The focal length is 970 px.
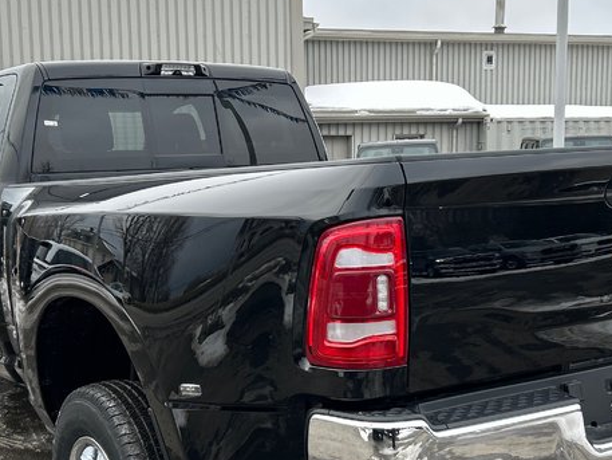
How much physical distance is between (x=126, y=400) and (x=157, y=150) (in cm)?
181

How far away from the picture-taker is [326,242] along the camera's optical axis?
2.24m

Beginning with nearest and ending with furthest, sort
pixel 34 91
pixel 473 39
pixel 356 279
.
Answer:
pixel 356 279 → pixel 34 91 → pixel 473 39

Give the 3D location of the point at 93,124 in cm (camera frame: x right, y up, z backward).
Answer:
(-93, 46, -431)

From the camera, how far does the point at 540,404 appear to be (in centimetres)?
237

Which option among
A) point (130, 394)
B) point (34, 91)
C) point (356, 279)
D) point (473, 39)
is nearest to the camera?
point (356, 279)

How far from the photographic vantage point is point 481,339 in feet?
7.82

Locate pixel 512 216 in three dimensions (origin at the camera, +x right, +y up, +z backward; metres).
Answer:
(0.51, 0.03, -2.45)

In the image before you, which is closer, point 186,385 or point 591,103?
point 186,385

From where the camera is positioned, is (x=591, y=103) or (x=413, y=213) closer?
(x=413, y=213)

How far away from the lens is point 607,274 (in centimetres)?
263

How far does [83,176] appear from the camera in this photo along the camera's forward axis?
4.14 m

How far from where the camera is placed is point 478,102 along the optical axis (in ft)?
83.6

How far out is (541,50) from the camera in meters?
27.4

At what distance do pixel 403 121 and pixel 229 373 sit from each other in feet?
68.8

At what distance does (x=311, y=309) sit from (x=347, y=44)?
23582 millimetres

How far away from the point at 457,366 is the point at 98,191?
5.12 ft

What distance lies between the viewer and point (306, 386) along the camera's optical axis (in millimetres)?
2278

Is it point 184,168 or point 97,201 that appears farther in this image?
point 184,168

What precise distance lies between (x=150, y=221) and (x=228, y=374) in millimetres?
558

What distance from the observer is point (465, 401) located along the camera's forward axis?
234 centimetres

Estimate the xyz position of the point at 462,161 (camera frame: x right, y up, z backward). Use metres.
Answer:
(0.38, 0.16, -2.39)

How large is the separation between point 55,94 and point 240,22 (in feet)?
57.8
